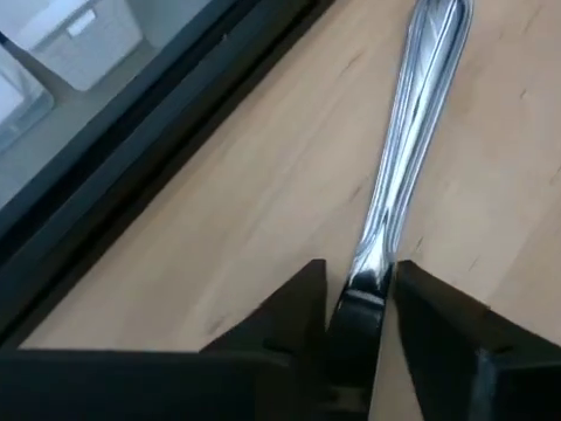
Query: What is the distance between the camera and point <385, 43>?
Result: The depth is 113 millimeters.
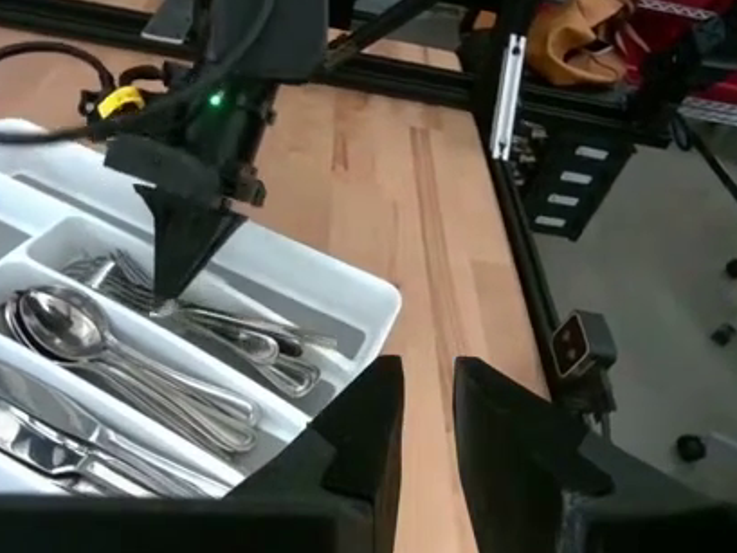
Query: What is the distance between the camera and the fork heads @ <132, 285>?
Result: The depth is 434 millimeters.
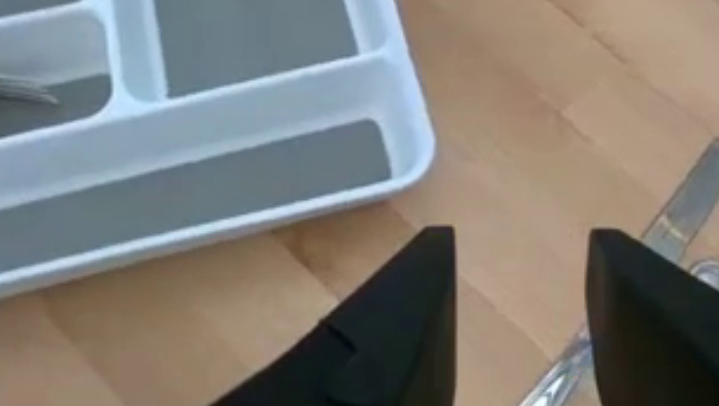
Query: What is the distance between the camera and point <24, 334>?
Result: The depth is 357 millimeters.
